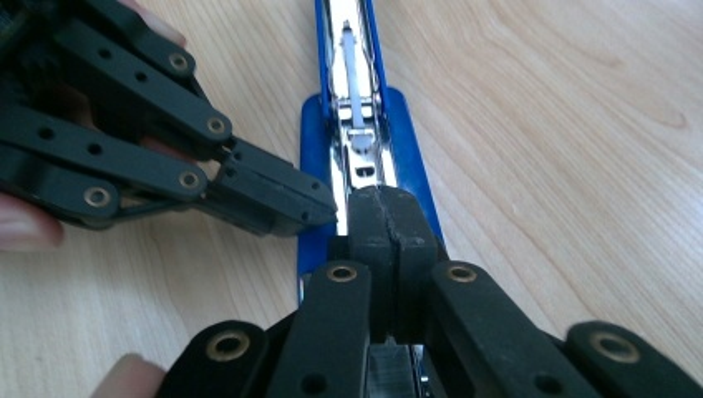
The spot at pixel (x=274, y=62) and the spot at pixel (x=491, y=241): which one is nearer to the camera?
The spot at pixel (x=491, y=241).
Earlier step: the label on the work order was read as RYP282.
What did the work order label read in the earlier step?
It read RYP282.
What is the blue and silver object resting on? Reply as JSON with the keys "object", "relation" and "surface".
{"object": "blue and silver object", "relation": "on", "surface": "light wood-grain table"}
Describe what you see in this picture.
Two black jointed grippers, with part of a hand visible at the left, are at an open blue and silver device that looks like a stapler on a light wood-grain surface.
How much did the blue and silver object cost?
I can't tell its price from the photo.
